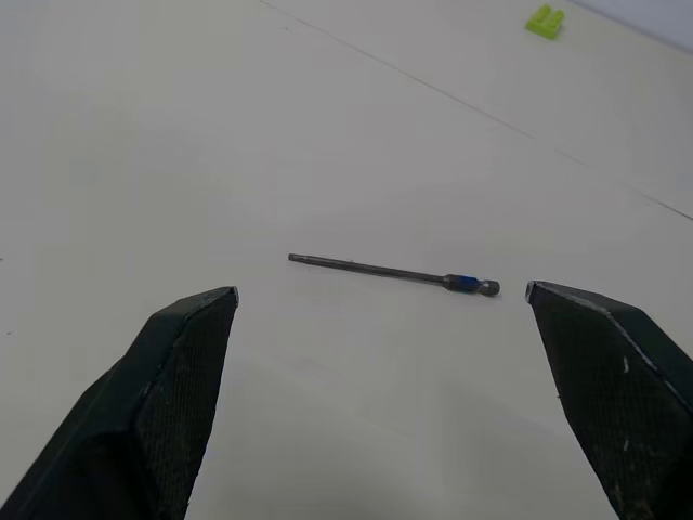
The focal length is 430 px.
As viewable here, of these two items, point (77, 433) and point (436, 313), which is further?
point (436, 313)

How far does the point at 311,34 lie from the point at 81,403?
33.9 cm

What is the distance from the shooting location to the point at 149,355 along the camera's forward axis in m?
0.07

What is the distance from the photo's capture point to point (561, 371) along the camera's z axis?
0.282ft

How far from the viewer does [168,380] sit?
6.5cm

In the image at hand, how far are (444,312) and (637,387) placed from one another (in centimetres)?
12.6

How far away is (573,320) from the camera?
0.08 metres

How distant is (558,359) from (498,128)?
0.26 meters

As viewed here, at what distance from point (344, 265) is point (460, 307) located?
5.6 centimetres

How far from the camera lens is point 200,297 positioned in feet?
0.29

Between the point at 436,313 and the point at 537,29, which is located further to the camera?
the point at 537,29

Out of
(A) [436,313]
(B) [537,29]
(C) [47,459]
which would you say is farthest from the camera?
(B) [537,29]

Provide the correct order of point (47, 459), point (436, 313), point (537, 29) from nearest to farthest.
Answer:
point (47, 459), point (436, 313), point (537, 29)

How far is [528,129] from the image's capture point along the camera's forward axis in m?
0.32

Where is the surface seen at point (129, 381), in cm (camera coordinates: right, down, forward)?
(-3.1, 1.7, 6.1)

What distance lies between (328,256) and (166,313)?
0.421 ft

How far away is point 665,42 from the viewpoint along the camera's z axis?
0.51 metres

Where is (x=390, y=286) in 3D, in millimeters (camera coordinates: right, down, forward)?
(21, 11, 197)

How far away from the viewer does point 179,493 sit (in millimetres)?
67

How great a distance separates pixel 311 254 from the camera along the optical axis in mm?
199

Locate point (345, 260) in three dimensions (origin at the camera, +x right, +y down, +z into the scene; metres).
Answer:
(0.001, -0.001, 0.202)

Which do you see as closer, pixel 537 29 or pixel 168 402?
pixel 168 402
